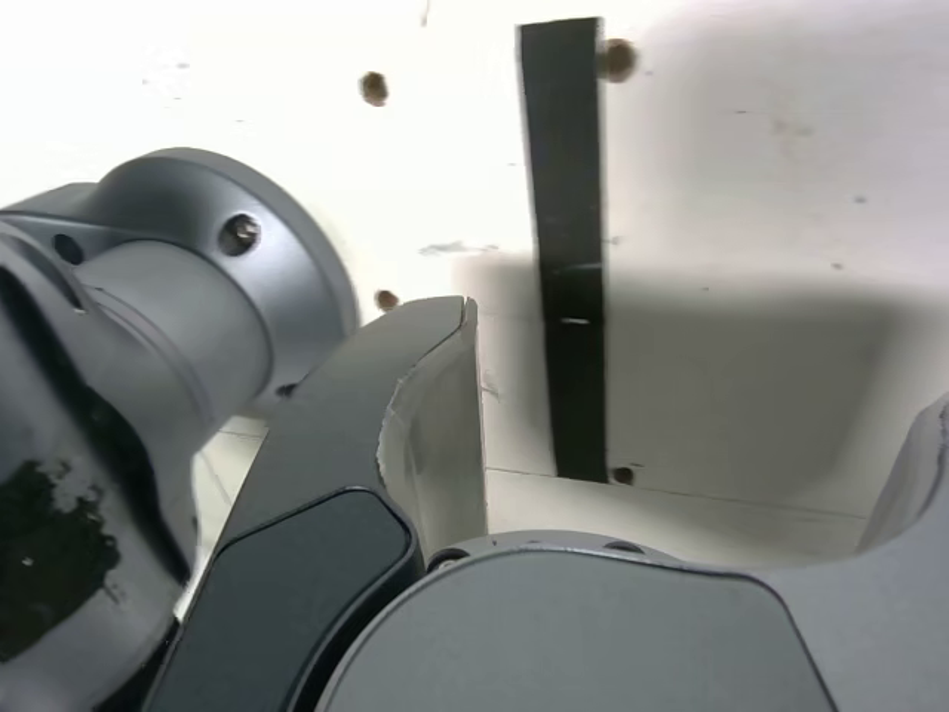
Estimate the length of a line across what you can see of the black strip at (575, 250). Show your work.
Actual size: about 1.8 cm
Edges: (538, 251), (600, 250)
Size in the image = sqrt((600 - 538)^2 + (251 - 250)^2) = 62 px
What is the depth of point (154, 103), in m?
0.178
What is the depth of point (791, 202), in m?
0.141
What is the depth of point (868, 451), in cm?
17.3
